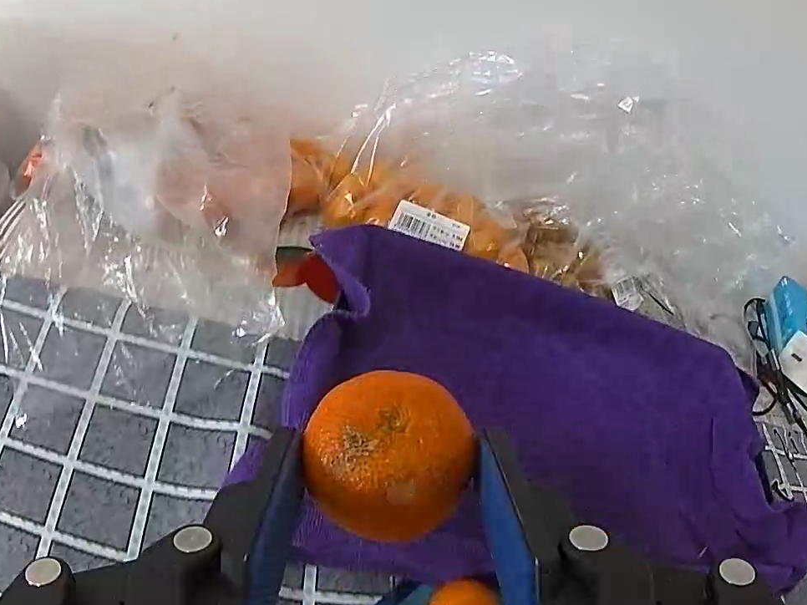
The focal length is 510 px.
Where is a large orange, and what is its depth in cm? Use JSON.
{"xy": [389, 444], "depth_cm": 10.2}
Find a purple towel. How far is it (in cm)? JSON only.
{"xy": [621, 410], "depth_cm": 33.5}
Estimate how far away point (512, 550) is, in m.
0.08
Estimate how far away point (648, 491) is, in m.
0.29
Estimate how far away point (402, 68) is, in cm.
39.6
